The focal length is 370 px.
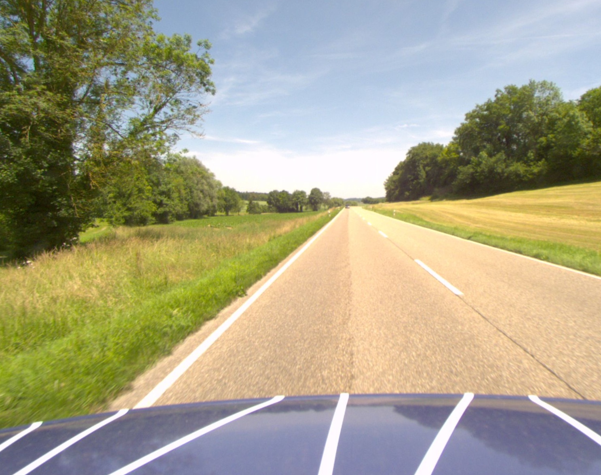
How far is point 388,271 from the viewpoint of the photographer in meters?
9.33

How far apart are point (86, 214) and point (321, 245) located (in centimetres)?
1399

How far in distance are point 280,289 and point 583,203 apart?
36.7 metres

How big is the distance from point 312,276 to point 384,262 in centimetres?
287

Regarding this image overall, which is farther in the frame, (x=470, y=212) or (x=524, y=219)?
(x=470, y=212)

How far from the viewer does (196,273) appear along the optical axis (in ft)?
44.7

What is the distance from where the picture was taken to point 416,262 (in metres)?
10.6

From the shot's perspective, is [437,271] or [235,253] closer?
[437,271]

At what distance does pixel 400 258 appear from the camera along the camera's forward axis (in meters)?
11.5

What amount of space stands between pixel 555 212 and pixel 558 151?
144 feet

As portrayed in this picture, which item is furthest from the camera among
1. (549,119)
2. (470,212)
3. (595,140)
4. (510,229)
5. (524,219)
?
(549,119)

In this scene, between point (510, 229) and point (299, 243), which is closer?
point (299, 243)

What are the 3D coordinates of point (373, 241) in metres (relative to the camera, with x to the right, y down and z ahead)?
(3.60, 0.17, 17.06)

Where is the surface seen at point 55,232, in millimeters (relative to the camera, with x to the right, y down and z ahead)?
(-12914, -369, 21749)

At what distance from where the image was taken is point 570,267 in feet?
29.0

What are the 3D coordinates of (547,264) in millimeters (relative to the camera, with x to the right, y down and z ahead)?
(7098, 771, 9732)

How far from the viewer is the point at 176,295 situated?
8879mm

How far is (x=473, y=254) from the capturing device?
40.5ft

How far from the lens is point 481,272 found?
8923 millimetres

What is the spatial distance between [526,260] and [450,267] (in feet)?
10.6

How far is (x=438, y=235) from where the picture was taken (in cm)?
2016

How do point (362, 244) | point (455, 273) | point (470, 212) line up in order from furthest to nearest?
point (470, 212) > point (362, 244) > point (455, 273)

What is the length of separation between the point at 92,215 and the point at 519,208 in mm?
38491
